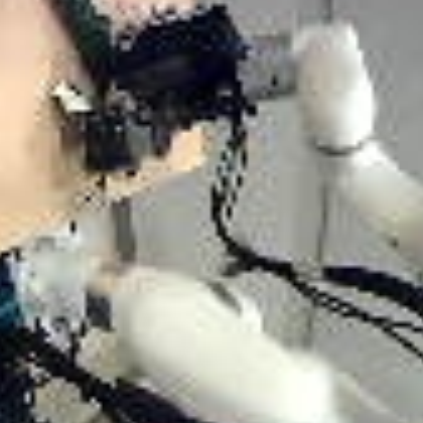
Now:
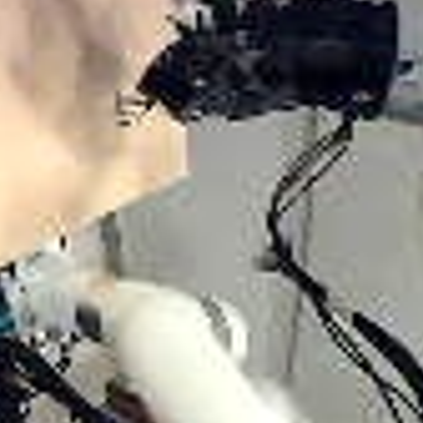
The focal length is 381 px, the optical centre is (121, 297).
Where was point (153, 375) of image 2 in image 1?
[162, 362]
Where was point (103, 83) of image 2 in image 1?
hidden
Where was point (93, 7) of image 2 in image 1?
out of view
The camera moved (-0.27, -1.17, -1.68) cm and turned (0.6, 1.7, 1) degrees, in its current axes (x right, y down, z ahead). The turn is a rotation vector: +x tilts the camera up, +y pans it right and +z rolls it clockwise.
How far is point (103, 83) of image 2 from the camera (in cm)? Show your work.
In image 1: hidden, so can't triangulate
Estimated depth ≈ 52.6 cm
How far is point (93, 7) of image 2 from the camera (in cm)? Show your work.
In image 1: out of view, so can't triangulate
Estimated depth ≈ 46.8 cm
